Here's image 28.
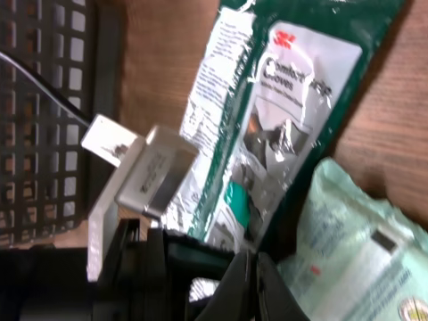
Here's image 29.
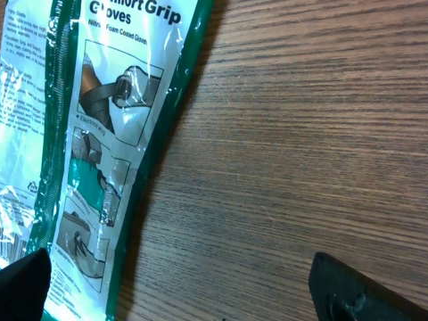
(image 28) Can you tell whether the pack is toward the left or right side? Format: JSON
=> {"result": "right"}
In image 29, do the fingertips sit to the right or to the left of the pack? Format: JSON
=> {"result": "right"}
